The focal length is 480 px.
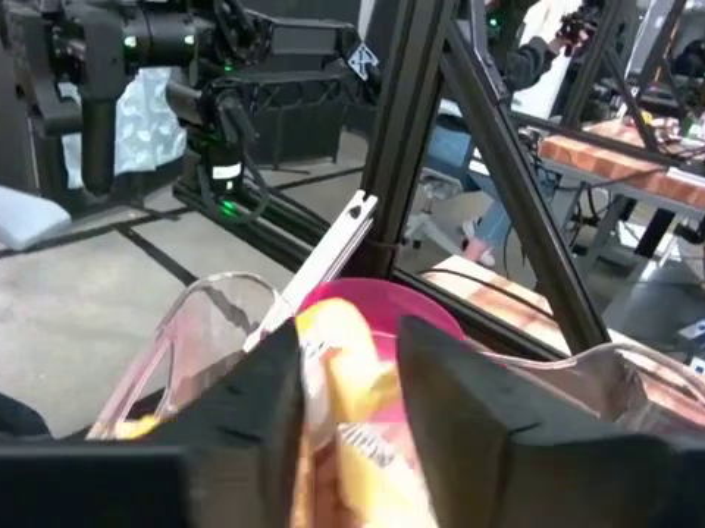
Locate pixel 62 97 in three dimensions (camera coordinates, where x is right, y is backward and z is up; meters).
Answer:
(-0.228, -0.355, 0.131)

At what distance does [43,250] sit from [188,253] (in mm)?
579

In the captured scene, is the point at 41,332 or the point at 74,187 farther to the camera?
the point at 74,187

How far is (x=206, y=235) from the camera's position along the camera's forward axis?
225.0cm

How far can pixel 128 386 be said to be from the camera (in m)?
0.158

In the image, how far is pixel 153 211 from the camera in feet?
7.738

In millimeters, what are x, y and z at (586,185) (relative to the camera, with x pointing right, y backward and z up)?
(594, -1261, 201)

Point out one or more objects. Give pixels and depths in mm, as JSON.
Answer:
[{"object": "pink lid", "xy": [385, 311], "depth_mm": 390}, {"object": "yellow food packet", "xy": [348, 431], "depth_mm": 100}]

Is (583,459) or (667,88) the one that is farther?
(667,88)

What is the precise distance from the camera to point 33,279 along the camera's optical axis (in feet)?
5.492

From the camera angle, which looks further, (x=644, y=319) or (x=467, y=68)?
(x=644, y=319)

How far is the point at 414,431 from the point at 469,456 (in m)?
0.024

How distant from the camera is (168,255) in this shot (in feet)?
6.615

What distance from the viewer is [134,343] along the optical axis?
150.0cm

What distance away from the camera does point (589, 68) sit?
4.398 ft

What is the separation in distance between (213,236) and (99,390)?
3.506ft

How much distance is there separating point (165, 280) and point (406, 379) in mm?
1899

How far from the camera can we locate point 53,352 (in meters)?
1.390
